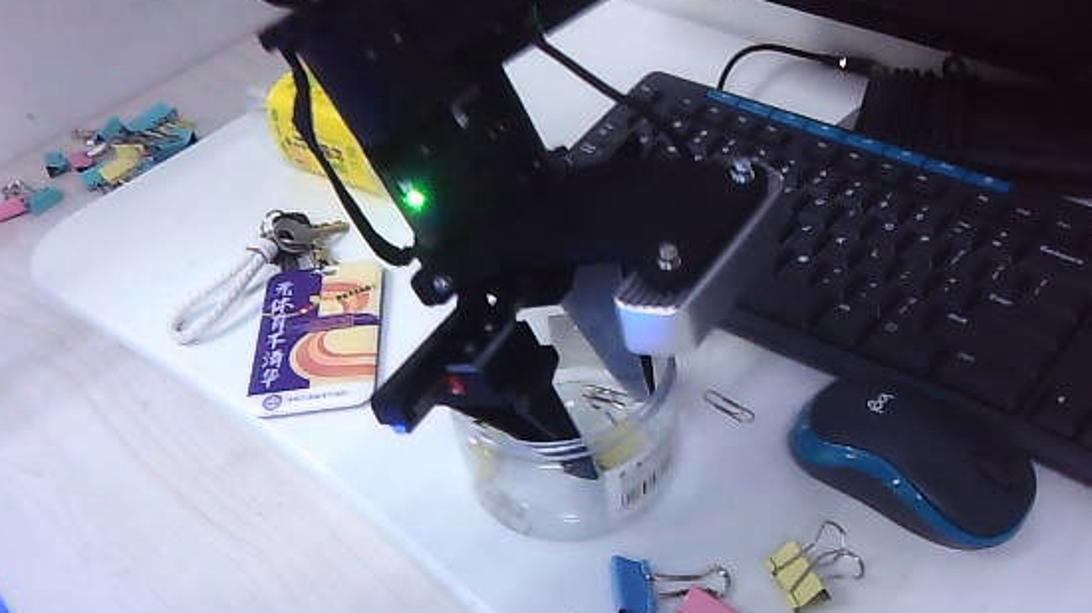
> Estimate how far from the lens the mouse is. Answer in mm. Answer in JSON.
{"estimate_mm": 360}
> Give me the range from the camera to the yellow clip located at [793, 564]. Answer in mm. Answer in JSON.
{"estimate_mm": 365}
> Looking at the picture, what's the actual width of the mouse? Answer in mm. Answer in JSON.
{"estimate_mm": 52}
> For the log: distance between the mouse located at [930, 465] and the yellow clip located at [793, 564]? Answer in mm. Answer in JSON.
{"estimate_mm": 66}
